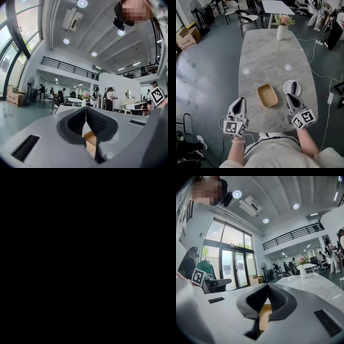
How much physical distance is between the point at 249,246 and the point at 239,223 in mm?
2003

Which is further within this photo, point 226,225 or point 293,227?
point 293,227

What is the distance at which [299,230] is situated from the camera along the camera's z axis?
2.838 m

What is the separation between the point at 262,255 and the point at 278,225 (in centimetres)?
341.2

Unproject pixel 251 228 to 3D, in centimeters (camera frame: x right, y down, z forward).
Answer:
(-84.3, -269.4, 384.9)

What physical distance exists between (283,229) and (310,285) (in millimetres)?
4823

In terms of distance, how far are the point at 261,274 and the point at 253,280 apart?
1047 mm

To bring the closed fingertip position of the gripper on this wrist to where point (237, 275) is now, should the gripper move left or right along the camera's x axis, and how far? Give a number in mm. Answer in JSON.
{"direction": "left", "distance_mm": 1269}

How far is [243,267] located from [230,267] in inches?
30.54

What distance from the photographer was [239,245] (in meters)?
3.353

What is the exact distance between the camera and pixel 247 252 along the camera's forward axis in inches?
143.36

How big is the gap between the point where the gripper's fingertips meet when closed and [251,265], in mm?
3683

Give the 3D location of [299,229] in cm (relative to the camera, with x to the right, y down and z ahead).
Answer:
(310.7, -252.2, 287.0)

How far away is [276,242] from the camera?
4.203 m

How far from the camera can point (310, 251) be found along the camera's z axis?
4397mm

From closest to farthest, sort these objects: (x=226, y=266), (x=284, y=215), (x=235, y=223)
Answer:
(x=226, y=266) → (x=235, y=223) → (x=284, y=215)

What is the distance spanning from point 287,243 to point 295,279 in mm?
3681

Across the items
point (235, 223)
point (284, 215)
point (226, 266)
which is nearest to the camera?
point (226, 266)

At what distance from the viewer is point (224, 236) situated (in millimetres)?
2556

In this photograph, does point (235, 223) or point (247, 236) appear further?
point (247, 236)

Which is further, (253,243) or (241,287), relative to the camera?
(253,243)

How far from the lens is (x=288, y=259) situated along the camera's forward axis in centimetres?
610.2

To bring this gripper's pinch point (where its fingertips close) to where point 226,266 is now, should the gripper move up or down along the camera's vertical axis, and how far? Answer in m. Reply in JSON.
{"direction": "down", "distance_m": 0.260}

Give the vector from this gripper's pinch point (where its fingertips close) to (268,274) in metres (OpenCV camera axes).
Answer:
(0.599, 1.009, 3.350)

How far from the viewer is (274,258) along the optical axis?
6284 millimetres

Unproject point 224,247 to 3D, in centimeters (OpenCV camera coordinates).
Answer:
(-191.4, -66.5, 244.2)

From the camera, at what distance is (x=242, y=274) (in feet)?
9.634
